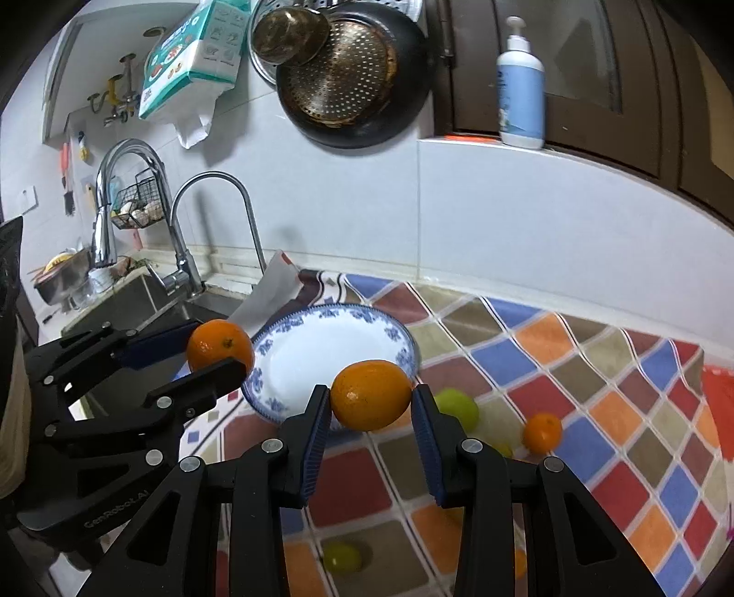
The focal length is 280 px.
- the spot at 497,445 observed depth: 236 mm
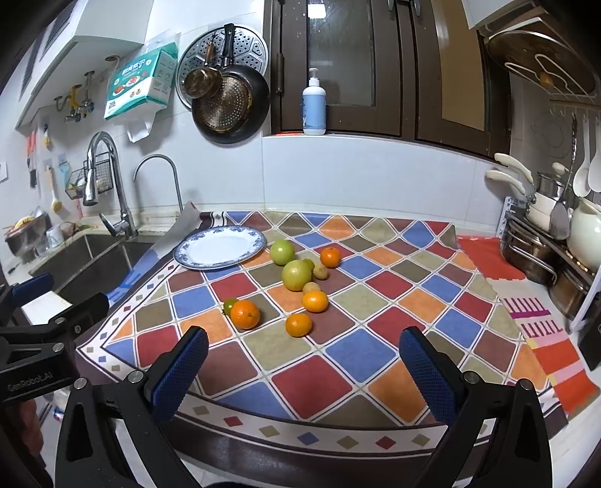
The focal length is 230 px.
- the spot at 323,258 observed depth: 446 mm
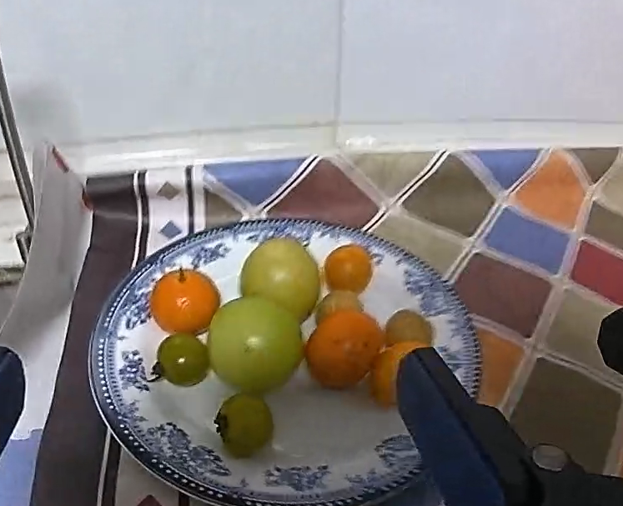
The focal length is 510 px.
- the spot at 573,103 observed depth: 440 mm
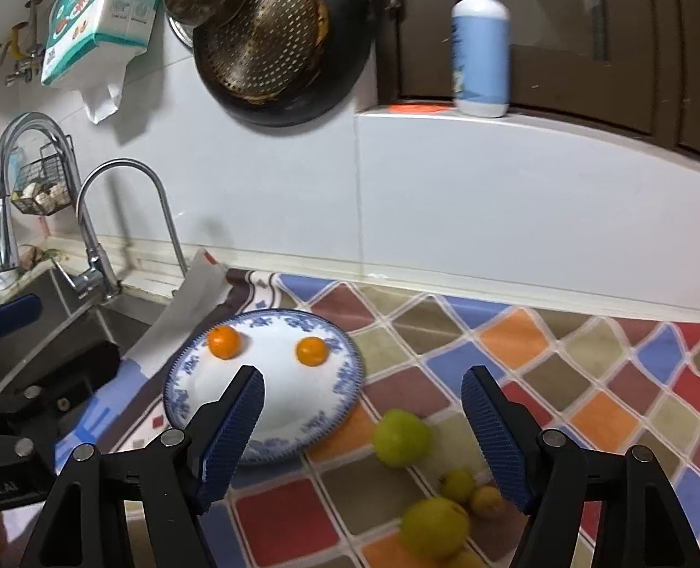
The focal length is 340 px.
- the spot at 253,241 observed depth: 476 mm
